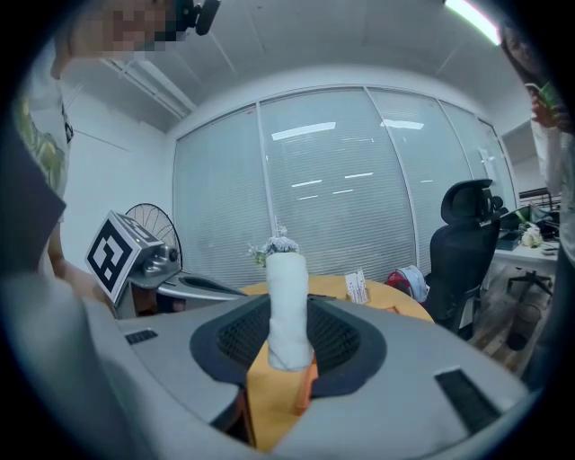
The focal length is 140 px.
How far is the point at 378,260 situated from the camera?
891 mm

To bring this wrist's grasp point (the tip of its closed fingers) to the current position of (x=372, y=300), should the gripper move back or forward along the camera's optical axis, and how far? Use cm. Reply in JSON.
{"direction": "forward", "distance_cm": 36.9}

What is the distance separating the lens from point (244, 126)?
1.093m

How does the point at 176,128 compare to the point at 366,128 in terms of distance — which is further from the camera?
the point at 176,128

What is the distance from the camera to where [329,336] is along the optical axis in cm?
7.4

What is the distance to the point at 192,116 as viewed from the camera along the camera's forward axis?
4.016 feet

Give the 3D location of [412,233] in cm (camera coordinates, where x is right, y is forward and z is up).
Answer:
(98.3, 84.3, -4.3)

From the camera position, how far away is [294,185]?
100.6cm

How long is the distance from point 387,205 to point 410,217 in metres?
0.226

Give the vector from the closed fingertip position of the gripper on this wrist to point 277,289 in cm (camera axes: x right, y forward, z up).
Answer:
(-0.2, 0.1, 0.1)

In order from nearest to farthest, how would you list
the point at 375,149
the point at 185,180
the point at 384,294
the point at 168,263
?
the point at 168,263
the point at 384,294
the point at 375,149
the point at 185,180

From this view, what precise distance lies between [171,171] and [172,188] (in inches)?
8.40

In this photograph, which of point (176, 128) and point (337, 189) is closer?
point (337, 189)

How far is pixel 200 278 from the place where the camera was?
16.1 centimetres

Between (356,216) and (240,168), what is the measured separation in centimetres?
101.9

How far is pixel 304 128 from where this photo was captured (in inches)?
39.48

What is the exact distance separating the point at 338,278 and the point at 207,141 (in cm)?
174.2

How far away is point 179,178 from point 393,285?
211.2cm

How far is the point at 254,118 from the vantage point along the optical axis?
3.539 ft

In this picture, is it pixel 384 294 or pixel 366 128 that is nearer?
pixel 384 294

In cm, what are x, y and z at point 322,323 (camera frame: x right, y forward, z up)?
(2.5, 8.2, -6.7)

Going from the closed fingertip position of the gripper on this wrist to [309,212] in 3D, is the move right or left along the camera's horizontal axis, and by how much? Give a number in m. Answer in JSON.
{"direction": "right", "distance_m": 0.166}

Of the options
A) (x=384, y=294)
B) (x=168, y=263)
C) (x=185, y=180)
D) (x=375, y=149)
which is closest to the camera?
(x=168, y=263)

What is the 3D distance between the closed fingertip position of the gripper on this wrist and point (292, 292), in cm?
1.1

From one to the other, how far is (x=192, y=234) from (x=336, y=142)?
153.3cm

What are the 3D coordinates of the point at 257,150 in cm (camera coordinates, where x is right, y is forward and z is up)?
(-26.3, 106.2, 66.6)

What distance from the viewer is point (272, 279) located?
11.1 centimetres
